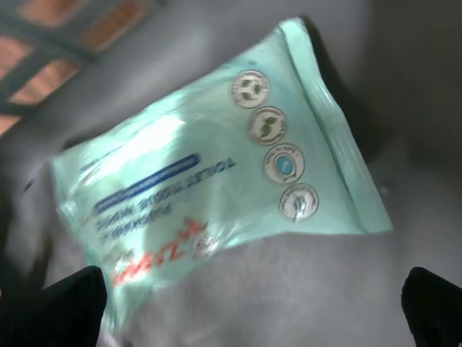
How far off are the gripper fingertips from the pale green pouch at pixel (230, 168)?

Distance is 4.3 centimetres.

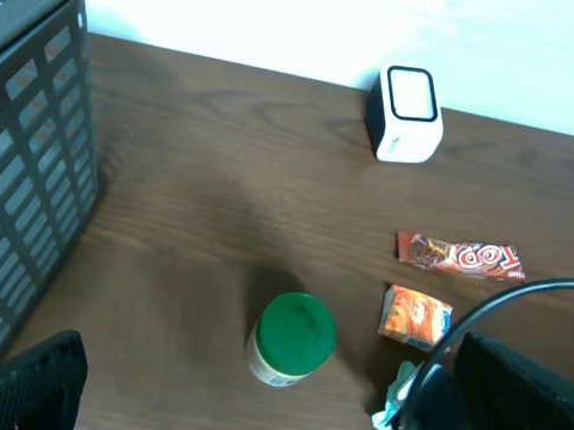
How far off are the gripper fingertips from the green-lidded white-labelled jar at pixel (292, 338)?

Distance is 23.4 centimetres.

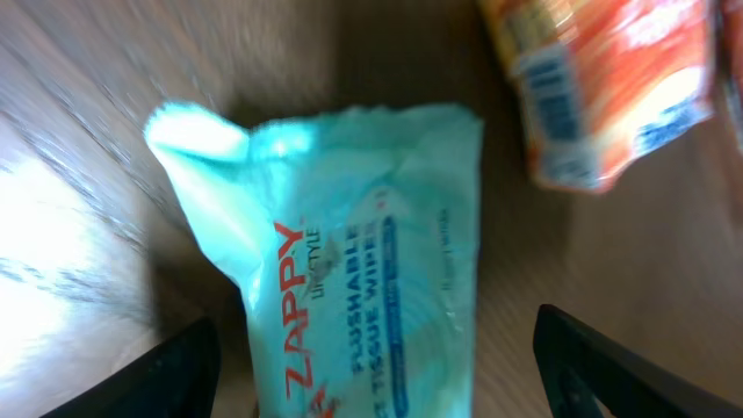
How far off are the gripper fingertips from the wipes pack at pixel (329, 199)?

Distance is 4.0 centimetres.

